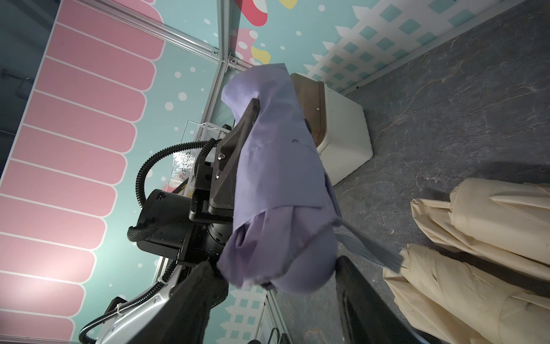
<question>L/R offset to the sleeve near [276, 166] from the tips? Answer in a sentence.</question>
<answer>Compared with the fingertips, the sleeve near [276, 166] sits off to the side by 0.1 in right.</answer>
<question>Along the gripper's pointing direction, how far is the fingertip plane from the sleeve near [276, 166]? Answer in a sentence.</question>
<answer>Only counting the approach direction, the sleeve near [276, 166] is forward of the fingertip plane by 1.2 in.</answer>
